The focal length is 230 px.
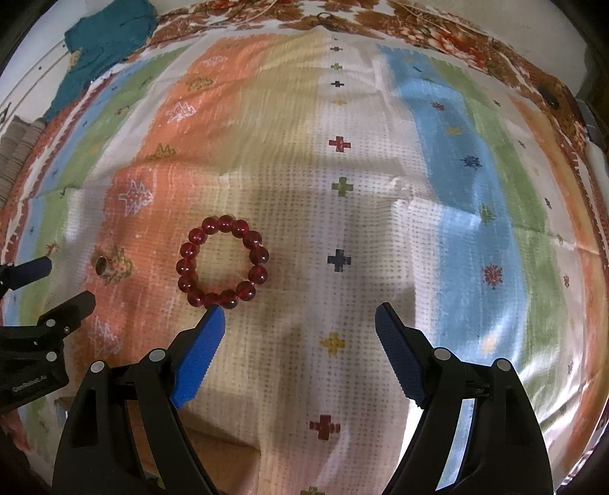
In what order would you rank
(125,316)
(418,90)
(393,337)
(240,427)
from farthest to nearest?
(418,90)
(125,316)
(240,427)
(393,337)

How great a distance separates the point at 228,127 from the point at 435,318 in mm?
253

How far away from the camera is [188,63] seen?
0.885 feet

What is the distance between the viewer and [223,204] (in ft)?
0.586

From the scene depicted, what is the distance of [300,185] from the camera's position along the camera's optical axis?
0.176m

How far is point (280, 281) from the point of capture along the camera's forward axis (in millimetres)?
158

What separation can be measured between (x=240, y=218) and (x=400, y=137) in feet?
0.560

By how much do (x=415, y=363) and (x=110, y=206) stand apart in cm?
27.3

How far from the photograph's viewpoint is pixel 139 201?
0.588 feet

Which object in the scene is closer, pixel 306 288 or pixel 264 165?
pixel 306 288

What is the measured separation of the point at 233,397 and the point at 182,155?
0.714 feet

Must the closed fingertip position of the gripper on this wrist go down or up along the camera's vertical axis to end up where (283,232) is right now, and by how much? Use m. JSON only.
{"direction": "up", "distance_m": 0.048}

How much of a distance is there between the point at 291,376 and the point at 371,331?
60 millimetres

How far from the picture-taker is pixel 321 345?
0.464 ft

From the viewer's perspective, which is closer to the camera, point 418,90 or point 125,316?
point 125,316

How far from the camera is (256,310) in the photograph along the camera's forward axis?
15.2cm

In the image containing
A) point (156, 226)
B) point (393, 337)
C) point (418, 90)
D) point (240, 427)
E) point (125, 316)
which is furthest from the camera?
point (418, 90)

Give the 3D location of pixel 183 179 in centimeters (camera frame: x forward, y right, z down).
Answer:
(18.0, -10.6, -6.1)

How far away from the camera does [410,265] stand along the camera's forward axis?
0.151 meters

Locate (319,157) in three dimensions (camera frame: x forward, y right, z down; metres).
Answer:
(0.189, 0.014, -0.078)

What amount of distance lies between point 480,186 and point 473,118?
15.3 centimetres

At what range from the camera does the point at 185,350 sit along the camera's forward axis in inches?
2.99

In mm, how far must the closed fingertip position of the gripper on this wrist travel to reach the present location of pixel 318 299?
25

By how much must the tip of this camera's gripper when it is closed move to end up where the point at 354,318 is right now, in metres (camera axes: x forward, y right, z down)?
(0.017, 0.032, 0.009)

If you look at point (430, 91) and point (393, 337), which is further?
point (430, 91)

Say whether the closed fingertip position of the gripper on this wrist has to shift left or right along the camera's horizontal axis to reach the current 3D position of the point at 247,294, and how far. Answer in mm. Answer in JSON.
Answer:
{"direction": "left", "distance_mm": 38}

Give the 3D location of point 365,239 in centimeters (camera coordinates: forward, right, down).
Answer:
(16.3, 4.4, -0.7)
